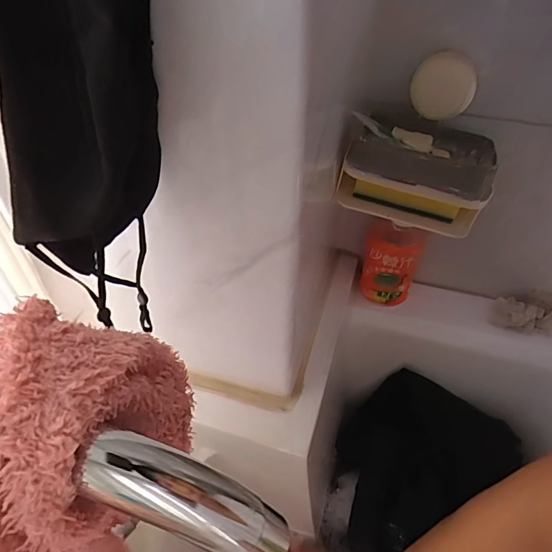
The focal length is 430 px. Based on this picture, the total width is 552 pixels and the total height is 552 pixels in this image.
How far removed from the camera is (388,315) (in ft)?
1.739

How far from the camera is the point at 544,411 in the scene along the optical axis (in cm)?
50.8

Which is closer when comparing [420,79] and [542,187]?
[420,79]

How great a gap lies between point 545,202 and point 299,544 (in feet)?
1.548

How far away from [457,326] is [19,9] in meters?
0.504

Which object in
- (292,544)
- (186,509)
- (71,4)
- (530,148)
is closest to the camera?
(186,509)

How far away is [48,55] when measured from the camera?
7.30 inches

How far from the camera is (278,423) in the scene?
407mm

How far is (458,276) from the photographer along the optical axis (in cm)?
54.8

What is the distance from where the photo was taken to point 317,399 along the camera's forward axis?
426 millimetres

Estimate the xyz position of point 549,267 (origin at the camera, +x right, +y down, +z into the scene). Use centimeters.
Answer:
(32.4, -1.0, 50.8)

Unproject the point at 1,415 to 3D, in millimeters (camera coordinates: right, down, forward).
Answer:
(-71, 36, 110)

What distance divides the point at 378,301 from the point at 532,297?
0.609 ft

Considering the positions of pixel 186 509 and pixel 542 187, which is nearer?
pixel 186 509

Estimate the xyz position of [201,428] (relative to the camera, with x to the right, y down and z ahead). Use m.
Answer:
(-0.072, 0.148, 0.413)

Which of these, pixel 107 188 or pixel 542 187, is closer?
pixel 107 188

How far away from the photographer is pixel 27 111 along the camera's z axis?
19.9 centimetres

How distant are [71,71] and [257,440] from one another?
0.328 m

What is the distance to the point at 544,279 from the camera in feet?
1.698

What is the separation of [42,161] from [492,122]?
14.91 inches

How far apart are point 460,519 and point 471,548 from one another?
0.022 metres

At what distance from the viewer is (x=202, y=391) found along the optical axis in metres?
0.434

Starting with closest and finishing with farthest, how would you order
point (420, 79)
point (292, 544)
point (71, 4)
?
point (71, 4) < point (420, 79) < point (292, 544)
